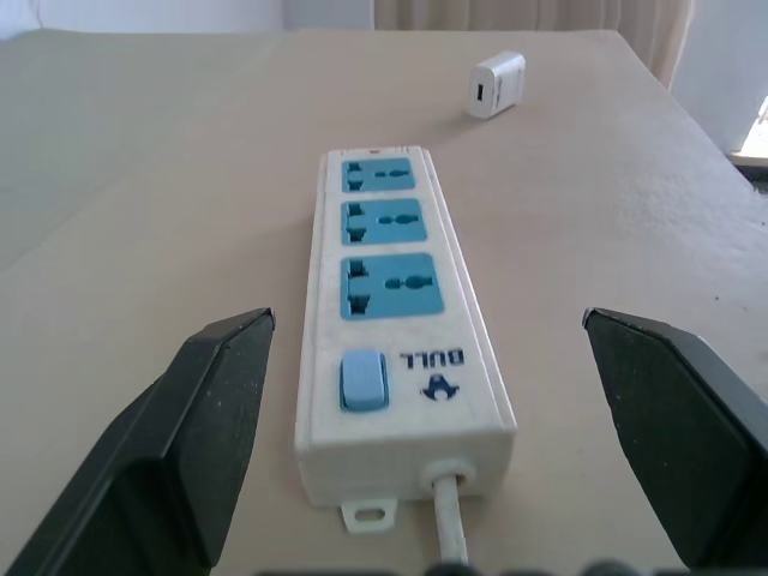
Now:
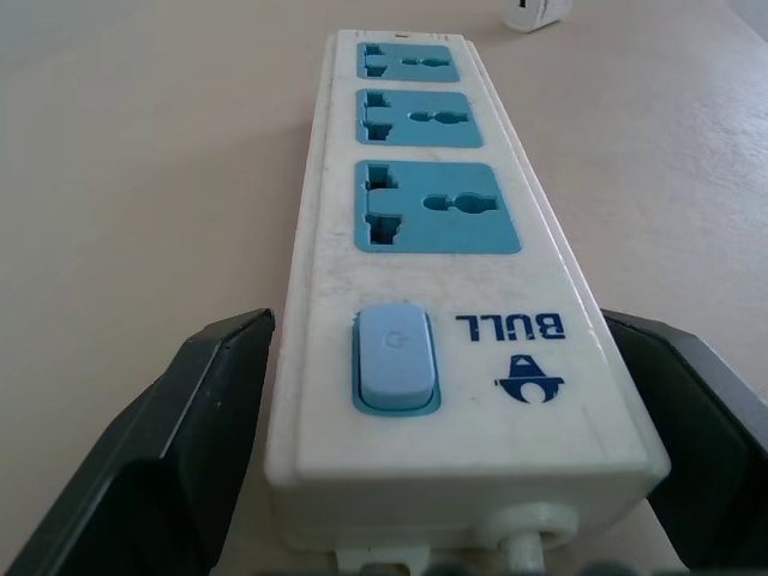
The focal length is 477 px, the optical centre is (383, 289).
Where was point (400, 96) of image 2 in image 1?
[371, 205]
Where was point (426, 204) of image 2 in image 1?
[386, 285]
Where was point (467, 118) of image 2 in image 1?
[417, 218]
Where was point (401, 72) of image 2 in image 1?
[373, 184]
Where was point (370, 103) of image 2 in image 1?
[350, 213]
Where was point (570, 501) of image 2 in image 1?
[466, 456]
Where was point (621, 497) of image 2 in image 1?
[494, 451]
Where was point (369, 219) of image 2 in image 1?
[349, 298]
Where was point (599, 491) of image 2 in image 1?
[479, 448]
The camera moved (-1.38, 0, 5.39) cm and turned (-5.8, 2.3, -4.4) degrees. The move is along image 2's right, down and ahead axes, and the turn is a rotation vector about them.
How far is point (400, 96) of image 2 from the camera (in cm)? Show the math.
Match in image 1: (371, 205)
Lens distortion: small
Without the rotation = (371, 205) rotated by (5.8, -2.3, 4.4) degrees = (360, 153)
Shift in y = 153 − 96 = 57 px
Pixels from centre = 153 − 289 = -136 px
Depth = (focal length × move down − pixels from centre × move ahead) / shift = (477 × 0 − (-136) × 5.39) / 57 = (0 − (-733.04)) / 57 = 733.04 / 57 = 12.9 cm
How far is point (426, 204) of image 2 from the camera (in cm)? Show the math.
Match in image 1: (386, 285)
Lens distortion: small
Without the rotation = (386, 285) rotated by (5.8, -2.3, 4.4) degrees = (369, 236)
Shift in x = 369 − 426 = -57 px
Pixels from centre = 369 − 383 = -14 px
Depth = (focal length × move right − pixels from centre × move ahead) / shift = (477 × (-1.38) − (-14) × 5.39) / (-57) = (-658.26 − (-75.46)) / (-57) = -582.8 / (-57) = 10.2 cm
